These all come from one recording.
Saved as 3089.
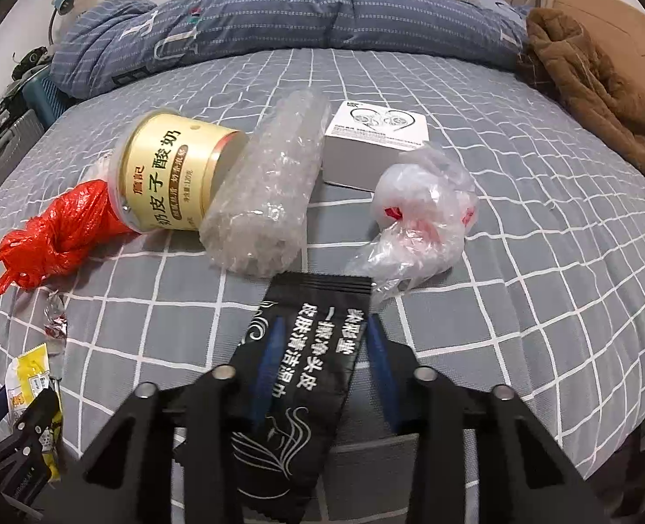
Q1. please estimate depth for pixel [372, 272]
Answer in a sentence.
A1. The distance from the camera to pixel [372, 272] comes out to 12.8 cm.

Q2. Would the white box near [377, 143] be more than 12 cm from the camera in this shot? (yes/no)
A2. Yes.

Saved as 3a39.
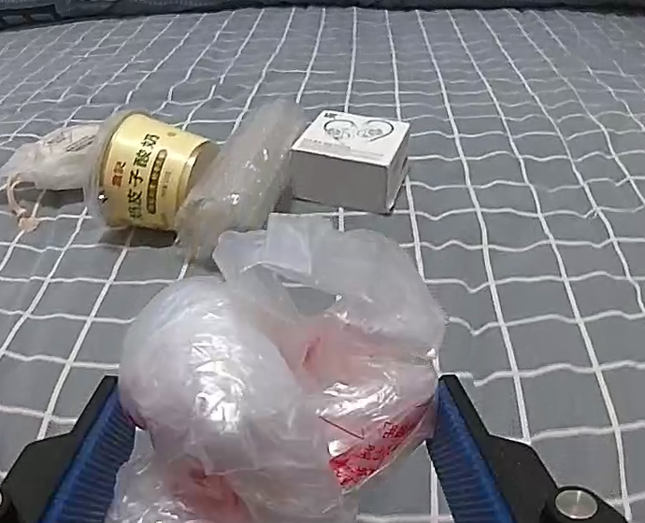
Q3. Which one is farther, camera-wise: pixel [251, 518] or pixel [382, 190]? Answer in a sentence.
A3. Out of pixel [251, 518] and pixel [382, 190], the one further from the camera is pixel [382, 190].

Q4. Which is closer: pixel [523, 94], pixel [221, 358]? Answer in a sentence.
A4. Between pixel [523, 94] and pixel [221, 358], the one closer to the camera is pixel [221, 358].

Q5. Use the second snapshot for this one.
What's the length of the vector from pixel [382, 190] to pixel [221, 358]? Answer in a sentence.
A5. The segment joining pixel [382, 190] and pixel [221, 358] has a length of 31.2 cm.

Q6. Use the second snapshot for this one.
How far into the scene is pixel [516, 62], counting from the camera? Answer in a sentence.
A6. Pixel [516, 62] has a depth from the camera of 65.3 cm.

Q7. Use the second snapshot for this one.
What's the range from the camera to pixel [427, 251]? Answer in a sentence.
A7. Pixel [427, 251] is at a depth of 36.3 cm.

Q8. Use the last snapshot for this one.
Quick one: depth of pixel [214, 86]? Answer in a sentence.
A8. Along the camera's viewing axis, pixel [214, 86] is 60.9 cm out.

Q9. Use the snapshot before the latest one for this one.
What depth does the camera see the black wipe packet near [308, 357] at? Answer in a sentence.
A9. In camera coordinates, the black wipe packet near [308, 357] has a depth of 10.4 cm.

